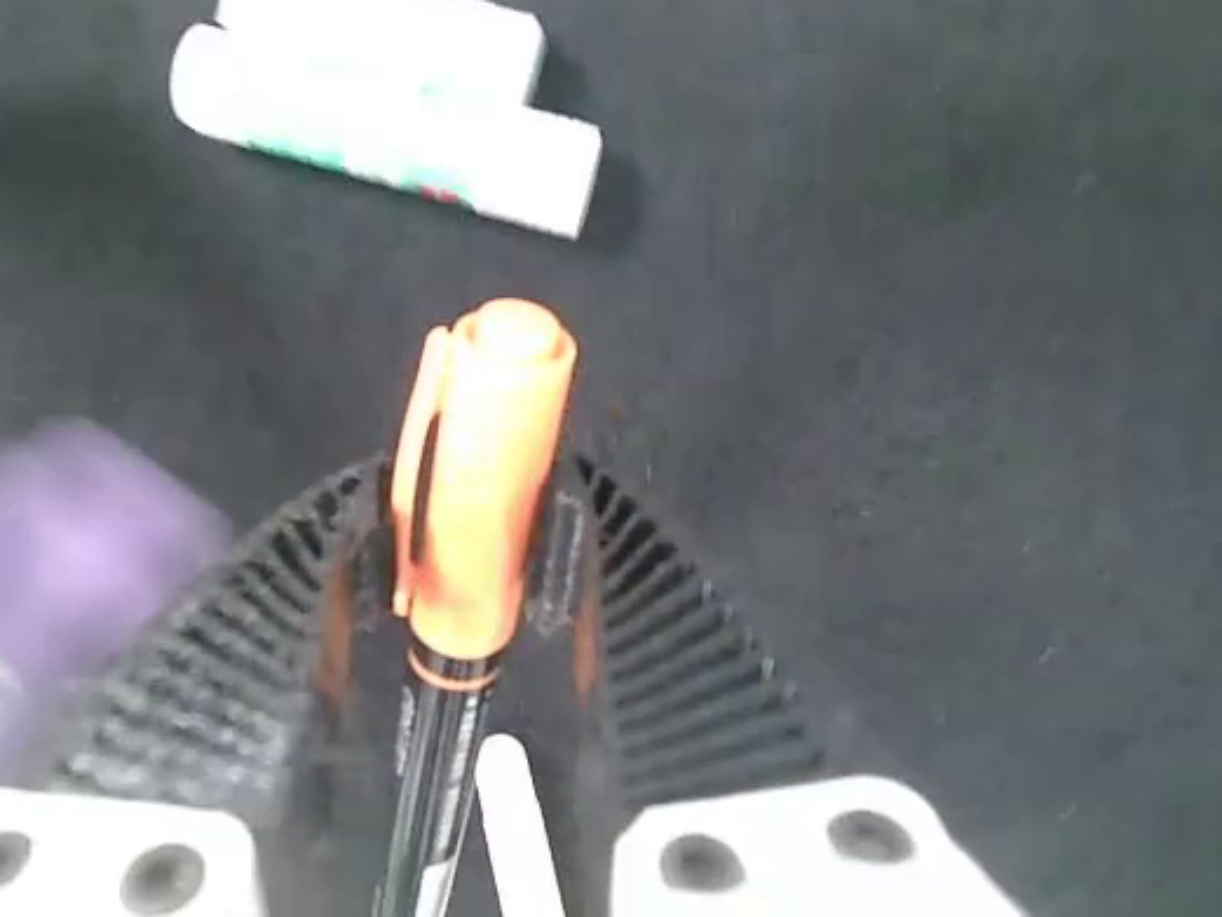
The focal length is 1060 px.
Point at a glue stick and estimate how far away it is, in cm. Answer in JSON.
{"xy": [381, 153], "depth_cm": 21.8}
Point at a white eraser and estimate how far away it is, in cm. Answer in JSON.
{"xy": [381, 19], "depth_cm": 22.0}
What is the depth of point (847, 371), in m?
0.21
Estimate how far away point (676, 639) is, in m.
0.10
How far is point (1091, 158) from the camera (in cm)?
19.9
